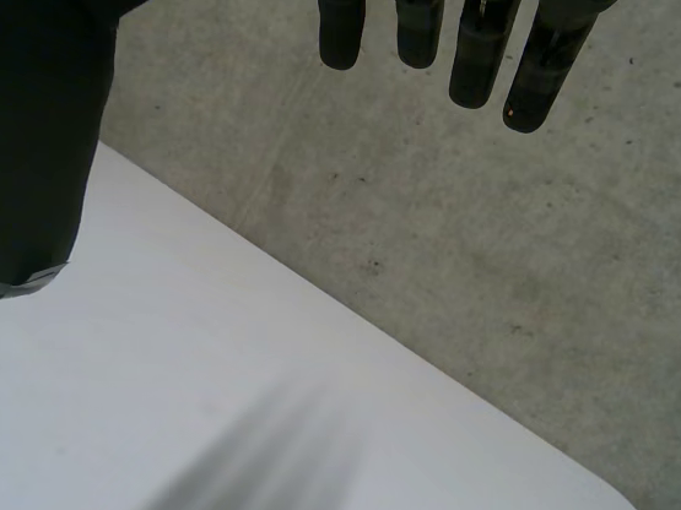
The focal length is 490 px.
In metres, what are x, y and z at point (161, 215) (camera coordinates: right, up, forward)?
(-0.242, 0.054, 0.642)

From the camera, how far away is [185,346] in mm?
420

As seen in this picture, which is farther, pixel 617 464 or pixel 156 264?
pixel 617 464

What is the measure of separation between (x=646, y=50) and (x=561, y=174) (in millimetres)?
160

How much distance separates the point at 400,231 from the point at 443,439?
27.2cm

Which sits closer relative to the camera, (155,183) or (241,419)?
(241,419)

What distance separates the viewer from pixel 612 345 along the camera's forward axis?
2.000 feet

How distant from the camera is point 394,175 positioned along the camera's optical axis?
2.144 feet

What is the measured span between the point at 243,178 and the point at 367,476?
18.39 inches

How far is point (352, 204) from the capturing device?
2.220ft

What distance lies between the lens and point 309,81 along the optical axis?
2.184 feet

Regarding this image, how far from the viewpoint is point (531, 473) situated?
0.549 metres

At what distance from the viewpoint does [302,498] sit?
34.3 centimetres

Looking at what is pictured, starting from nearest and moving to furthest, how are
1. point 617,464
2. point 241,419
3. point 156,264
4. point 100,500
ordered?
point 100,500
point 241,419
point 156,264
point 617,464

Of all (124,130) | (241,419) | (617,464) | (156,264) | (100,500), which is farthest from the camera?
(124,130)

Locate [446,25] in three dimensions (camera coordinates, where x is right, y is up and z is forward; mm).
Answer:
(133, 290, 601)

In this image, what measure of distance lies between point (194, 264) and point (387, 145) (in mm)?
295

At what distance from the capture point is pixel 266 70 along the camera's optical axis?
68.1 centimetres

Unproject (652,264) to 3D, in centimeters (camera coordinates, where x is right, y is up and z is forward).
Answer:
(36.8, -1.1, 58.2)

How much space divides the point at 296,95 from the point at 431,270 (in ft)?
1.013

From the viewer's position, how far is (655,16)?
0.538 metres

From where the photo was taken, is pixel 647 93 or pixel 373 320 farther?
pixel 373 320

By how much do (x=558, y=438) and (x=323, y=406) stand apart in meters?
0.373
